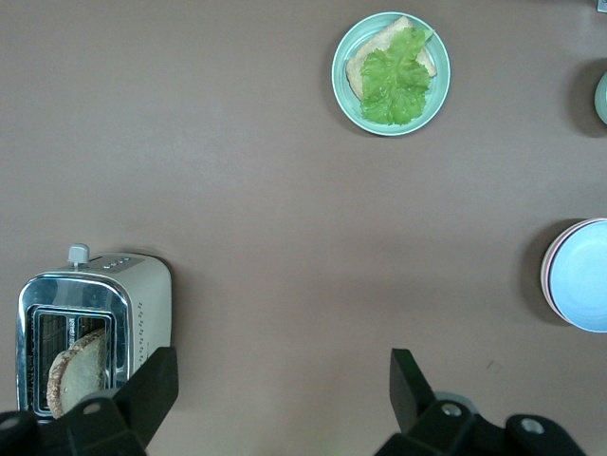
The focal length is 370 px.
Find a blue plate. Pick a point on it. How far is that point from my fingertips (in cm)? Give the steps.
Where the fingertips would meet: at (283, 371), depth ≈ 16.4 cm
Blue plate: at (580, 288), depth ≈ 65.8 cm
Forward = object depth − fingertip depth = 65.8 − 16.4 = 49.4 cm
Right of the fingertips ≈ 50.6 cm
Down from the fingertips ≈ 3.9 cm
Total distance = √(forward² + right² + down²) = √(49.4² + 50.6² + 3.9²) = 70.8 cm
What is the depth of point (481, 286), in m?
0.673
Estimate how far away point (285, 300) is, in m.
0.667
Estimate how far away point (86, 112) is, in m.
0.623
